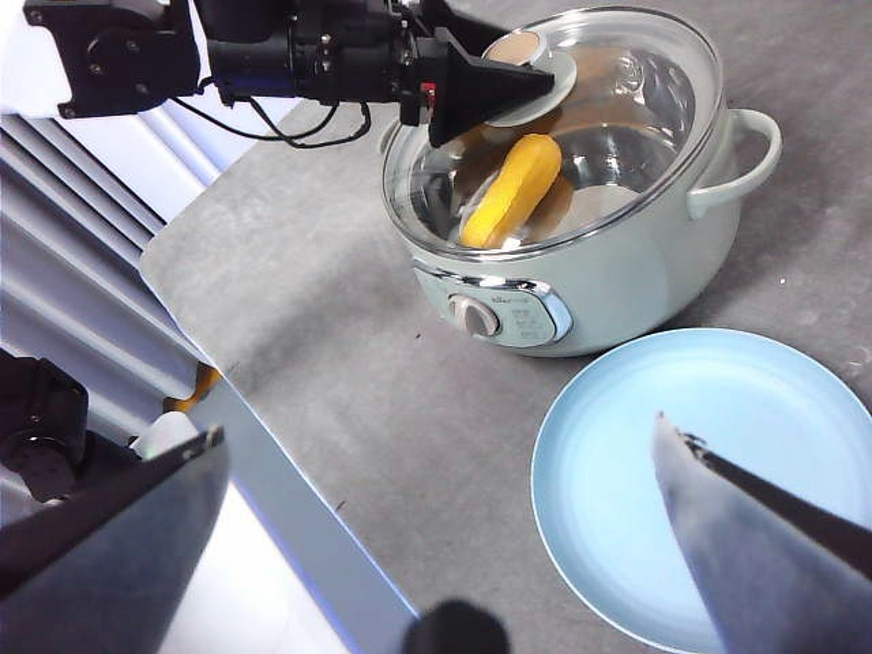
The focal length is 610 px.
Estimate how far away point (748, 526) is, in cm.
10.0
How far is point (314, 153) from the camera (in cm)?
79.5
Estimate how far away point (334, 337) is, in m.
0.59
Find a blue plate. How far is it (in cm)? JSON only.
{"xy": [627, 470], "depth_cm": 40.2}
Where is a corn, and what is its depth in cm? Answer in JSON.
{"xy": [510, 191], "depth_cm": 47.8}
